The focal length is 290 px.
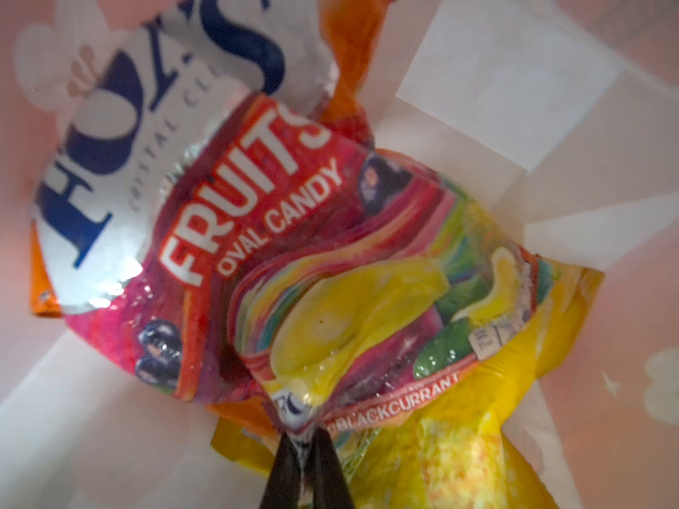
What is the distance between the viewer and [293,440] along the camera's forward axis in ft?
0.250

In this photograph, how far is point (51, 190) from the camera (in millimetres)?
55

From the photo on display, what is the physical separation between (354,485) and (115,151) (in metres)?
0.135

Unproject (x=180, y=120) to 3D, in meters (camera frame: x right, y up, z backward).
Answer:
(-0.034, 0.026, -0.058)

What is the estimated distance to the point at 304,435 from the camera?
0.251 ft

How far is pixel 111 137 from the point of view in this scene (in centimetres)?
5.7

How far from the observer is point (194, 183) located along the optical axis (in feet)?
0.202

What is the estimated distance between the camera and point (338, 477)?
6.8 cm

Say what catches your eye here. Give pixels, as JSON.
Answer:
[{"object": "yellow packet", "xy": [457, 450]}, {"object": "fruit packet", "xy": [304, 247]}]

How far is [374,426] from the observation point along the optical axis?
0.314 ft

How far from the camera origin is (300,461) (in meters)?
0.073

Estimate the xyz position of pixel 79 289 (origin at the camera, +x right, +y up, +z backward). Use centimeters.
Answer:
(-6.0, -0.7, -5.9)
